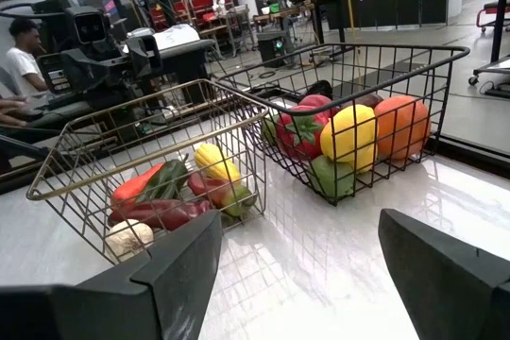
Question: Along the approach vector, what's the offset from the TCP to the yellow fruit at (342,119) (metres)? Return JSON.
Answer: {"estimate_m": 0.232}

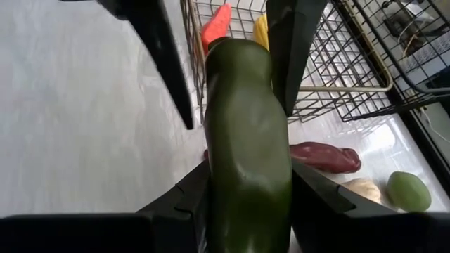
Question: Along the approach vector, what's the offset from the TCP to the small green fruit (metres)? Return JSON.
Answer: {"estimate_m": 0.169}

